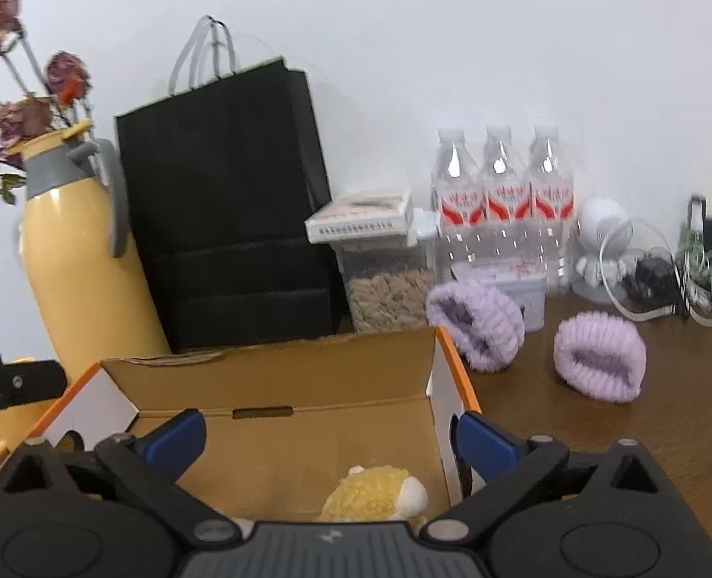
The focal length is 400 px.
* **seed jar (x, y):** column 386, row 287
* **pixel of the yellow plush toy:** column 375, row 495
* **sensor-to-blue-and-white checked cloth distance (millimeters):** not visible
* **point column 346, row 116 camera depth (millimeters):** 488
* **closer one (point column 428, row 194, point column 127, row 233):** point column 127, row 233
